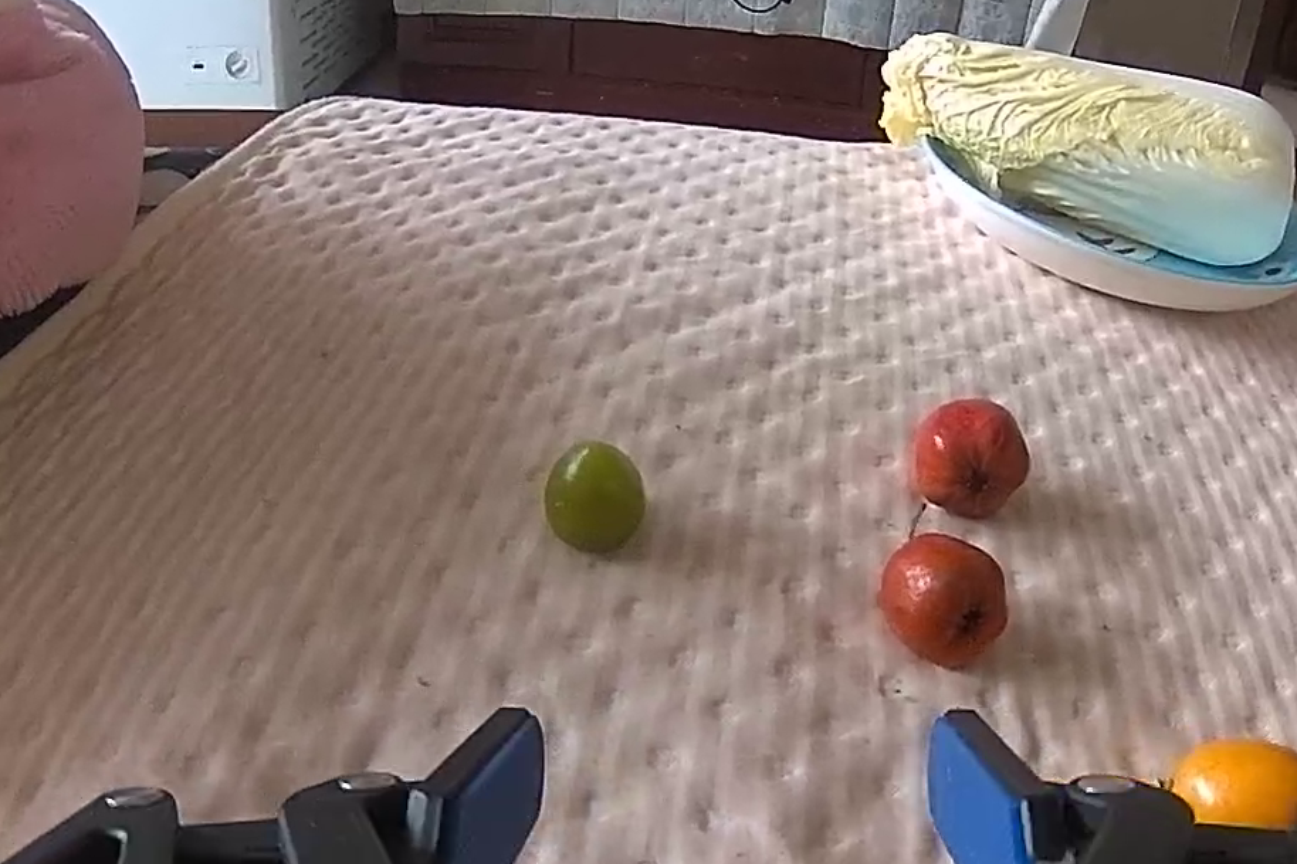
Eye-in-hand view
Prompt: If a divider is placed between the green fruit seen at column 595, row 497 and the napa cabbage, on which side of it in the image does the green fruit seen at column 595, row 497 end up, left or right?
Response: left

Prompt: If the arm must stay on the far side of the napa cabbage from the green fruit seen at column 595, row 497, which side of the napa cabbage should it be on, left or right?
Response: right

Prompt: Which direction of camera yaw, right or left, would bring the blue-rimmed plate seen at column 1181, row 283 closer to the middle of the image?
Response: right

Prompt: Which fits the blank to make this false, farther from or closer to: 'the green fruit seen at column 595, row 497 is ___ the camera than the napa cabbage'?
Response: farther from

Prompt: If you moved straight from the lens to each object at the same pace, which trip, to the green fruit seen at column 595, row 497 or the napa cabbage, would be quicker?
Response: the green fruit

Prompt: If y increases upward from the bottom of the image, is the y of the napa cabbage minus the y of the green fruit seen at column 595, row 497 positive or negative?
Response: positive

